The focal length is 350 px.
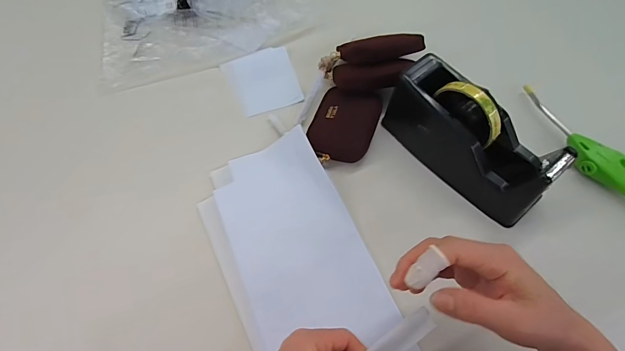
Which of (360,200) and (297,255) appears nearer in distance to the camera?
(297,255)

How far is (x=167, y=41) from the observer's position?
540 millimetres

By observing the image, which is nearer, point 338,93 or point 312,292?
point 312,292

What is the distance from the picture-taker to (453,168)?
400 mm

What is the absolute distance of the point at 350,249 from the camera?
381mm

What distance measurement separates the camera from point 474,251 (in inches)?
9.67

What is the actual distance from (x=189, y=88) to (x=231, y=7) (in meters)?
0.153

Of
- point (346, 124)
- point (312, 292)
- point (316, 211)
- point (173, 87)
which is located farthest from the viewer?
point (173, 87)

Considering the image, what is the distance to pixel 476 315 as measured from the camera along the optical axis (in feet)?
0.775

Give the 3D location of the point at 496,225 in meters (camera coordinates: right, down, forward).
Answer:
(0.214, 0.058, 0.398)

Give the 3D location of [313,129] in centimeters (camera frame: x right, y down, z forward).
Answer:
(0.2, -6.0, 45.3)

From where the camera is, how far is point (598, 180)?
1.323 feet

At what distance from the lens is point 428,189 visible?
426 mm

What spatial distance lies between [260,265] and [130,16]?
0.473 metres

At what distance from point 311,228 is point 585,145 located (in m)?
0.341

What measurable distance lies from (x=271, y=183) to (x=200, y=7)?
0.328 metres

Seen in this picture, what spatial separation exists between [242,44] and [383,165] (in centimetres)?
29.6

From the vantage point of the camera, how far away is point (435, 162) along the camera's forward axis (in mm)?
417

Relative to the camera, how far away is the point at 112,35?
0.561m

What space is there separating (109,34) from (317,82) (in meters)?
0.354

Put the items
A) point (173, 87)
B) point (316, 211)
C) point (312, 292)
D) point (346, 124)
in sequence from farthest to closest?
point (173, 87)
point (346, 124)
point (316, 211)
point (312, 292)

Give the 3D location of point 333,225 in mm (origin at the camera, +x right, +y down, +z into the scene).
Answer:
(24, 57, 395)
